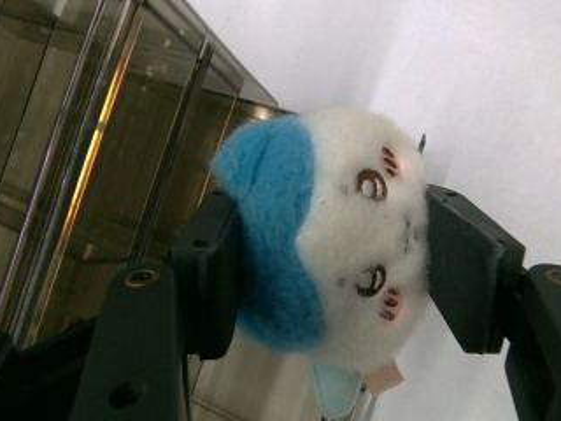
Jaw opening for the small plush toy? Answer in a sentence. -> The small plush toy has a width of 4.0 centimetres.
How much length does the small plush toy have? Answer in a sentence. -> A ruler laid along the small plush toy would read about 6.9 centimetres.
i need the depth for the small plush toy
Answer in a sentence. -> From the viewpoint of this photo, the small plush toy is 7.1 centimetres away.
